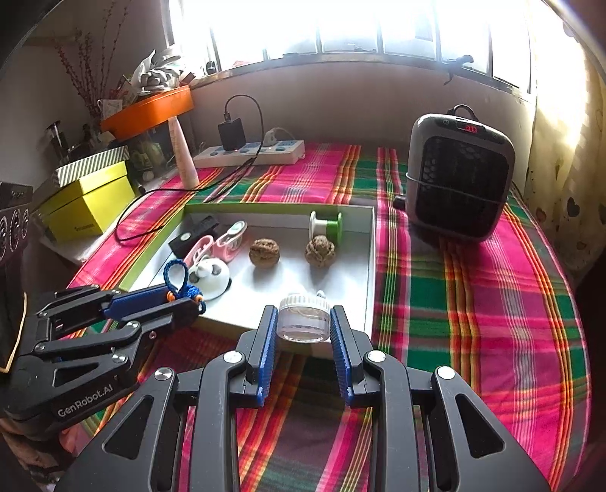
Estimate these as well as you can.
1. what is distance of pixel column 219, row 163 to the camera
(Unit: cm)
Roughly 45.6 centimeters.
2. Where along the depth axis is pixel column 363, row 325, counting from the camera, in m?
Depth: 0.175 meters.
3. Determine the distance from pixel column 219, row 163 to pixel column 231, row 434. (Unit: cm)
Approximately 50.2 centimeters.
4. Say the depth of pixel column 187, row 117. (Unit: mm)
Close to 521 millimeters.
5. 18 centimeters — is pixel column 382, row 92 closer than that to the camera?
No
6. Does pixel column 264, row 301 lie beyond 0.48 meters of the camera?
No
